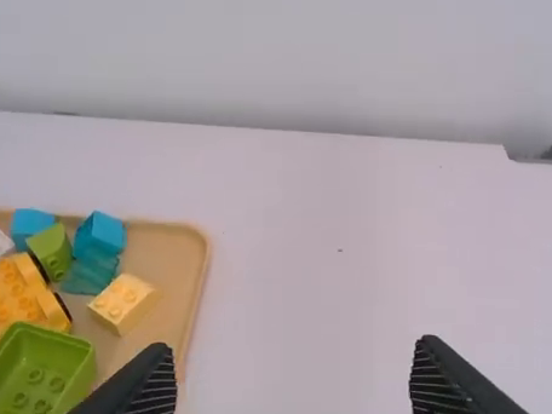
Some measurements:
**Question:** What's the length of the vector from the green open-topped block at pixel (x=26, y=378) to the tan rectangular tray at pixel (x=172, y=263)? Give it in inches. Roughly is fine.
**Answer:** 6 inches

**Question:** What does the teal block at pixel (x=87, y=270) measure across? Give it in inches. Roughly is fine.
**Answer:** 1 inch

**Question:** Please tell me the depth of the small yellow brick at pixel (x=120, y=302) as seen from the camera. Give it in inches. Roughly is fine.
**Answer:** 14 inches

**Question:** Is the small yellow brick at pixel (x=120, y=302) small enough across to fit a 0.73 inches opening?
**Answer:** no

